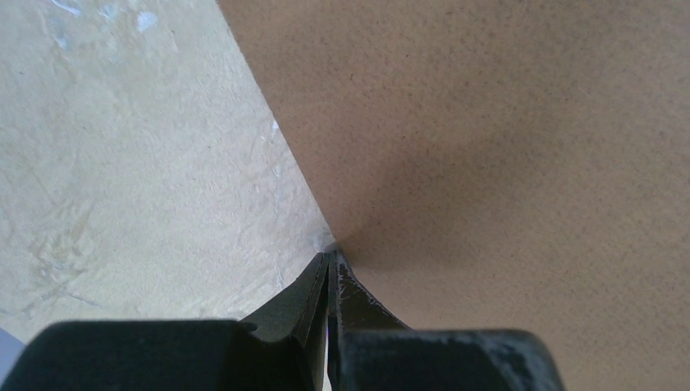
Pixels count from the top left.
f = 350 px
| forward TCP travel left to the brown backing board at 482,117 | 1 cm |
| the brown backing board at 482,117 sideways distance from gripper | 5 cm to the right |
